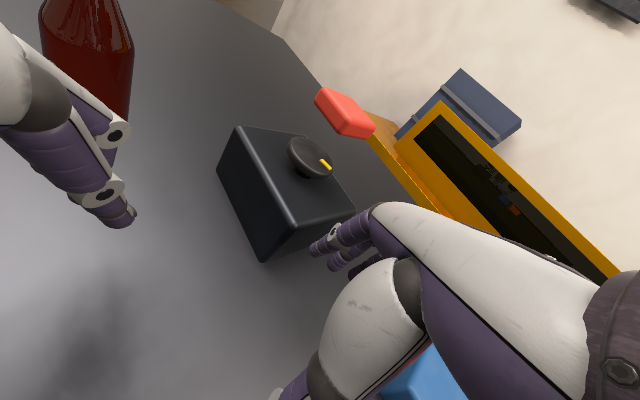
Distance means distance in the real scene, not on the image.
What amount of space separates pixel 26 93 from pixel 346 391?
0.125 meters

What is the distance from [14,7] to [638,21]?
2.398 meters

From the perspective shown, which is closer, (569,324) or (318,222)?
(569,324)

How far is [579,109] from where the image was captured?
55.92 inches

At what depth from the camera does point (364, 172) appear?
2.147 ft

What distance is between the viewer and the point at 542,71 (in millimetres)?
1508

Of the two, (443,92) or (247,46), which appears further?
(443,92)

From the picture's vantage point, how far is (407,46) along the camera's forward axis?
6.677 ft

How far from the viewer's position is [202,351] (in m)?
0.198

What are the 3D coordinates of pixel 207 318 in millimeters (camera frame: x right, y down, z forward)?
(-107, 113, 215)

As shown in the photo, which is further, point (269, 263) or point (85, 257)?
point (269, 263)

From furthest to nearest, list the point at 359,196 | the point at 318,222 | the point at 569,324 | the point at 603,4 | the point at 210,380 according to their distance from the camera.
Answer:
the point at 603,4 > the point at 359,196 > the point at 318,222 > the point at 210,380 > the point at 569,324

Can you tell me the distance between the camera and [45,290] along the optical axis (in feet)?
0.549

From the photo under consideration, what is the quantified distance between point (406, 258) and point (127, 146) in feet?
1.115

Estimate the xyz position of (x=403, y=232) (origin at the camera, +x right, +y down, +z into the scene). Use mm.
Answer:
(34, 13, 91)

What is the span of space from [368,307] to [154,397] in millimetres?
198

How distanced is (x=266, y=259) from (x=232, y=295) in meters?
0.052

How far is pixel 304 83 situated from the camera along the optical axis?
2.763 feet

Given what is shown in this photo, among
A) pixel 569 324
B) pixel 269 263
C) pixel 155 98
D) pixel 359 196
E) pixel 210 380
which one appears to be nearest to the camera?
pixel 569 324

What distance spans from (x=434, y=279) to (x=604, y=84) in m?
2.219

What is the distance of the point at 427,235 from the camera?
0.080m

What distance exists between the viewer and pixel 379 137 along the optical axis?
150.9 cm

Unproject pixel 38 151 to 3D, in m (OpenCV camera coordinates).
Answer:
(-0.085, -0.015, 0.068)
